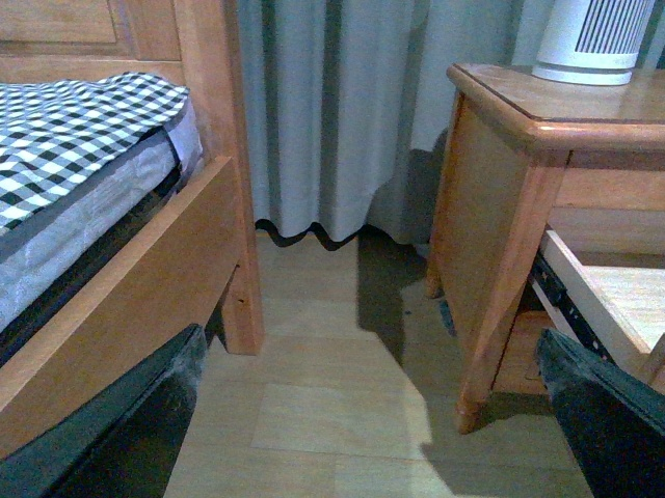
**Point to a nightstand, then give the depth in mm. Return JSON.**
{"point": [499, 208], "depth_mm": 488}

